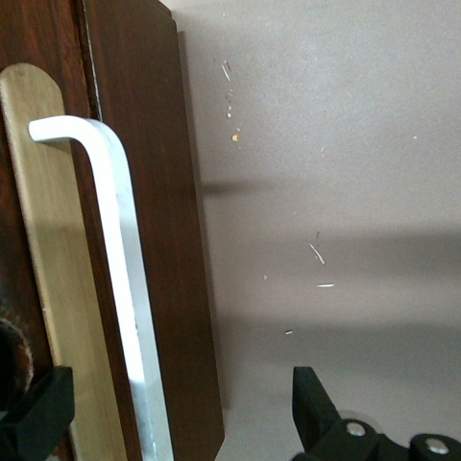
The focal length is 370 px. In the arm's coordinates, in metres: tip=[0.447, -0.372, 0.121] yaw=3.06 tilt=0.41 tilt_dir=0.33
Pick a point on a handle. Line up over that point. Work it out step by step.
Handle: pixel (124, 279)
Spot straight below the gripper: (184, 375)
Gap right in the image: about -0.008 m
Gap up in the image: about 0.053 m
Image right, in the arm's axes = (cos(yaw), sin(yaw)) = (cos(3.06), sin(3.06)) = (-0.997, 0.082)
Image up, in the arm's axes = (-sin(yaw), cos(yaw)) = (-0.082, -0.997)
Move = gap right * image right + gap up * image up = -0.008 * (-0.997, 0.082) + 0.053 * (-0.082, -0.997) = (0.004, -0.053) m
New position = tip + move = (0.447, -0.372) + (0.004, -0.053) = (0.451, -0.425) m
Length of the move = sqrt(0.004^2 + (-0.053)^2) = 0.053 m
Lined up before the move (within 0.02 m)? 0.053 >= 0.02, so no
